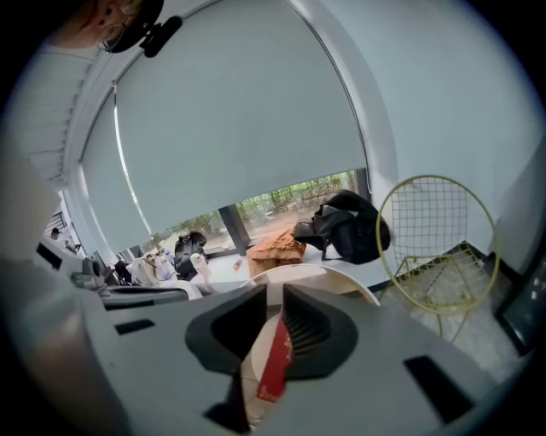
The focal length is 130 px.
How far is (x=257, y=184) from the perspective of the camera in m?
0.67

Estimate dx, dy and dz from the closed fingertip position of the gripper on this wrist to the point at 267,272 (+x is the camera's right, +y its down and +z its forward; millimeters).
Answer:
(-29, 204, 502)

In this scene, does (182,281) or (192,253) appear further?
(192,253)

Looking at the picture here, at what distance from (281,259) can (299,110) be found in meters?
0.76

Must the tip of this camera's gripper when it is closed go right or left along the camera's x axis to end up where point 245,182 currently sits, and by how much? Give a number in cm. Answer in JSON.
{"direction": "left", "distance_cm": 15.3}

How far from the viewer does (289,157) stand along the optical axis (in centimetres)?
60.5

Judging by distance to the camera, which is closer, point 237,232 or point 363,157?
point 363,157

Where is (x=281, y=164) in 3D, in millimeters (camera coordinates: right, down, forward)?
(32, -285, 620)

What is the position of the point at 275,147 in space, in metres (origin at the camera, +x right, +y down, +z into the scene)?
(0.006, -0.366, 0.592)

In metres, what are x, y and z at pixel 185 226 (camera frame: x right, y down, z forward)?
(-0.877, 0.059, 1.121)

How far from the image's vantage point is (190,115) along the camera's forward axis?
54.4 cm

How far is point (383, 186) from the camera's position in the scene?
527 mm

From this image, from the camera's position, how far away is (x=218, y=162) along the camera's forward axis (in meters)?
0.64

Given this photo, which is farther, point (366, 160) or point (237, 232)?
point (237, 232)

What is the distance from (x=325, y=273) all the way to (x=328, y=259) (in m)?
0.12

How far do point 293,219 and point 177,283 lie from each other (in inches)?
38.39

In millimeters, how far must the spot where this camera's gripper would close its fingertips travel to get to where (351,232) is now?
507

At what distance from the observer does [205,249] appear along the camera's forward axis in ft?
3.57

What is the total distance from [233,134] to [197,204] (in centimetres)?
47.7

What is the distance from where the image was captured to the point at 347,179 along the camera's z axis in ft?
2.64

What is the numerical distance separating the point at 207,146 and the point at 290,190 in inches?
24.12

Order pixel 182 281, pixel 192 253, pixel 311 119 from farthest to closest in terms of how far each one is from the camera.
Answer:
1. pixel 192 253
2. pixel 182 281
3. pixel 311 119

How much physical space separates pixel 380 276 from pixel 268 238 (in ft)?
2.33

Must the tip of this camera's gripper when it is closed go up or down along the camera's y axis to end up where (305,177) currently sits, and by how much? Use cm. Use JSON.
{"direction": "up", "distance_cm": 27.7}

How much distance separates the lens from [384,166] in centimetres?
47.4

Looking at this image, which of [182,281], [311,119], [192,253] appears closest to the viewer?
[311,119]

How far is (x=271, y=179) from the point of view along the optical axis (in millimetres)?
653
